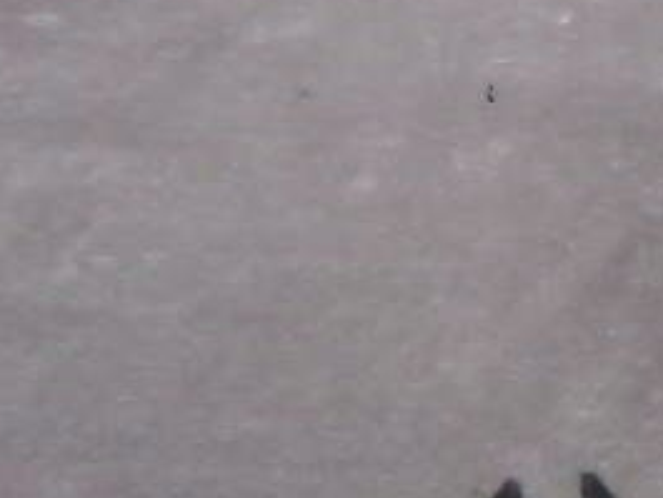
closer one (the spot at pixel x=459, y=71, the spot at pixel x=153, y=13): The spot at pixel x=459, y=71.
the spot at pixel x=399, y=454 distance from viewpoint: 292 millimetres.
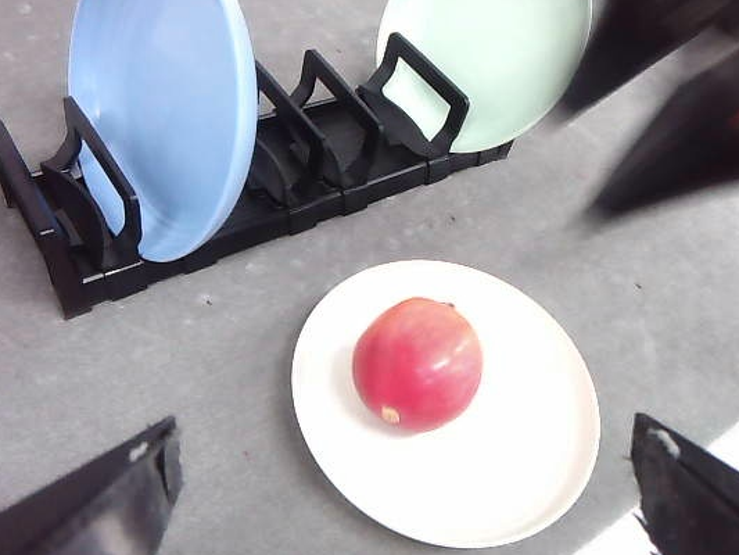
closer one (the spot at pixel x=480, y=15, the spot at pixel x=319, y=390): The spot at pixel x=319, y=390.
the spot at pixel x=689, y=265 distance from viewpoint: 556 millimetres.
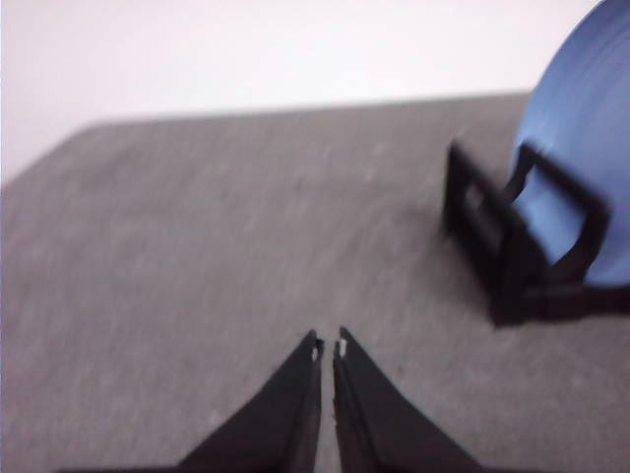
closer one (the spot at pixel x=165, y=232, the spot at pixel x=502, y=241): The spot at pixel x=502, y=241.
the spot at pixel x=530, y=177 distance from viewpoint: 333 millimetres.
